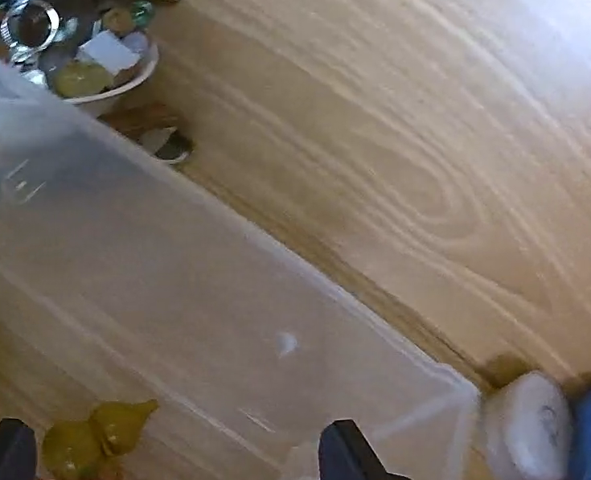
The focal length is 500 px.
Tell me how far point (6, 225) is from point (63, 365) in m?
0.06

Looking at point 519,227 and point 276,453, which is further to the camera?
point 519,227

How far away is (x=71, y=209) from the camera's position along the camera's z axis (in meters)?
0.16

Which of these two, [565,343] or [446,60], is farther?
[565,343]

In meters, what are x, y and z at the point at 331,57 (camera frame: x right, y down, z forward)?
(0.019, -0.080, 0.210)

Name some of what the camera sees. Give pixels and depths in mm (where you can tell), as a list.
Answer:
- clear plastic bin (183, 270)
- small yellow gourd charm (102, 439): 140 mm

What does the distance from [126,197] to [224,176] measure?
0.12 m

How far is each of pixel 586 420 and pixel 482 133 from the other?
0.16 metres

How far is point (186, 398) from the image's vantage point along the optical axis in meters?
0.17

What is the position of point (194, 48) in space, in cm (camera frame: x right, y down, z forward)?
(-4.4, -9.3, 22.5)

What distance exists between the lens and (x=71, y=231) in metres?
0.17

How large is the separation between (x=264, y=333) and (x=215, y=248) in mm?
33

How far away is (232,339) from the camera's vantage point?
0.16 m

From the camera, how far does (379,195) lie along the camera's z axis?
242 millimetres

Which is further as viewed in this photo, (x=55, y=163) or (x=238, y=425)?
(x=238, y=425)

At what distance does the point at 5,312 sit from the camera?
15.3 cm

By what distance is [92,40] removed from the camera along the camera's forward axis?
0.18 meters

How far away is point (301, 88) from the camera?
0.731 feet
